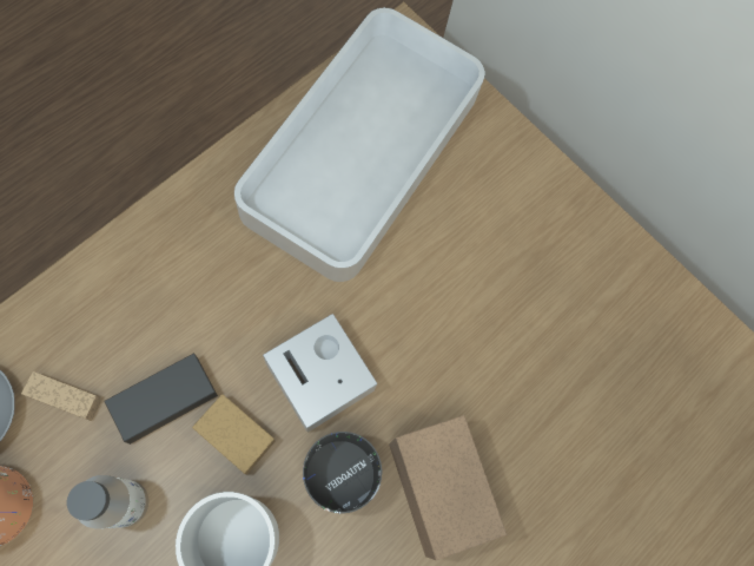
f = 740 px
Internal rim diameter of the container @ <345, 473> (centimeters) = 7.0
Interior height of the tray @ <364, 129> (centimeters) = 4.1
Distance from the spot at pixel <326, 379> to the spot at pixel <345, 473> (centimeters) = 9.8
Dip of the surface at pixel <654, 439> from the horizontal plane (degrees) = 0
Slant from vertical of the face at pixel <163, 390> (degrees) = 90
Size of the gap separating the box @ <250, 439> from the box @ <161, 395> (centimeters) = 0.7
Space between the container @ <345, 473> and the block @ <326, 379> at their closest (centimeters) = 1.7
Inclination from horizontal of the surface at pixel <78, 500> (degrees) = 0
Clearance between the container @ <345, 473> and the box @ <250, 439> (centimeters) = 3.7
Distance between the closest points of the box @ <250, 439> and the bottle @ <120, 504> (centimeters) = 7.1
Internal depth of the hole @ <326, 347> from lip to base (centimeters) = 2.1
